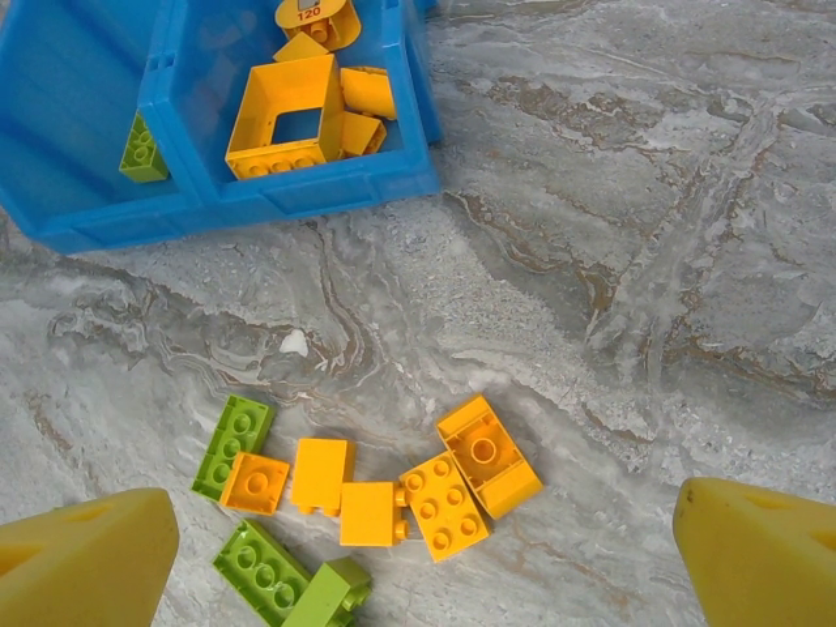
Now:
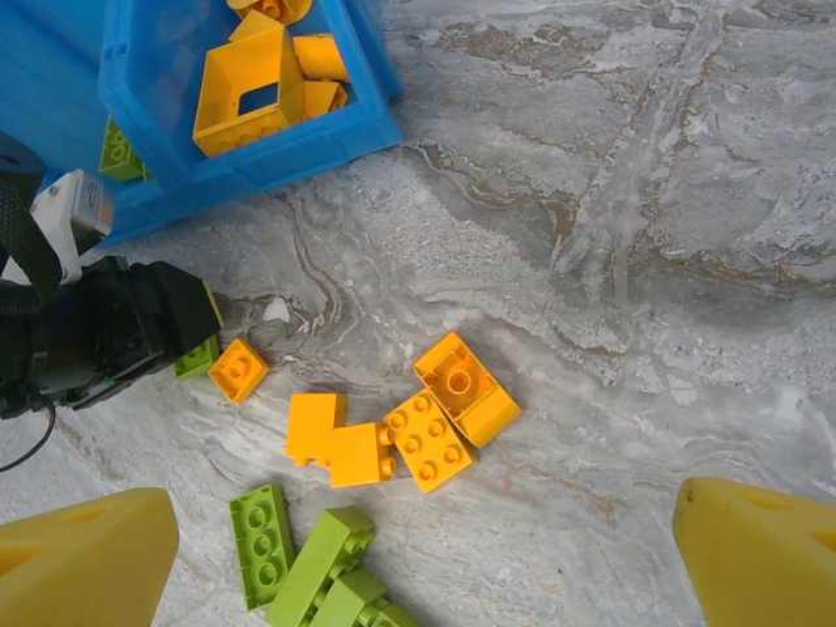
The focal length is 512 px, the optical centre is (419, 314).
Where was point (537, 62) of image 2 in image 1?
[589, 129]
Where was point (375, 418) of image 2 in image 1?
[390, 474]
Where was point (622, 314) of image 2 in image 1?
[653, 400]
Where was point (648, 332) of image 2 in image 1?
[678, 423]
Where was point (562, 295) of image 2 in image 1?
[593, 372]
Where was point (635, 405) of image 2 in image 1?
[658, 496]
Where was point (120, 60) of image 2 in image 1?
[166, 73]
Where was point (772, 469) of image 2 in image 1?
hidden
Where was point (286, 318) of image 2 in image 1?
[304, 352]
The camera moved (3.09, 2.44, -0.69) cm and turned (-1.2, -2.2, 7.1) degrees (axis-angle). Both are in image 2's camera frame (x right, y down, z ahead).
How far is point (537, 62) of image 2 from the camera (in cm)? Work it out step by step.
In image 1: (589, 129)
Lens distortion: small
With the camera's turn undone = (589, 129) rotated by (1.2, 2.2, -7.1) degrees = (587, 93)
Shift in x = 587 - 537 = 50 px
Pixels from centre = 587 - 419 = 168 px
Depth = (focal length * move right - pixels from centre * move ahead) / shift = (512 * 3.09 - 168 * (-0.69)) / 50 = (1582.08 - (-115.92)) / 50 = 1698 / 50 = 34.0 cm
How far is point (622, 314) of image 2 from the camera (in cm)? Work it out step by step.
In image 1: (653, 400)
Lens distortion: small
With the camera's turn undone = (653, 400) rotated by (1.2, 2.2, -7.1) degrees = (685, 359)
Shift in x = 685 - 622 = 63 px
Pixels from centre = 685 - 419 = 266 px
Depth = (focal length * move right - pixels from centre * move ahead) / shift = (512 * 3.09 - 266 * (-0.69)) / 63 = (1582.08 - (-183.54)) / 63 = 1765.62 / 63 = 28.0 cm
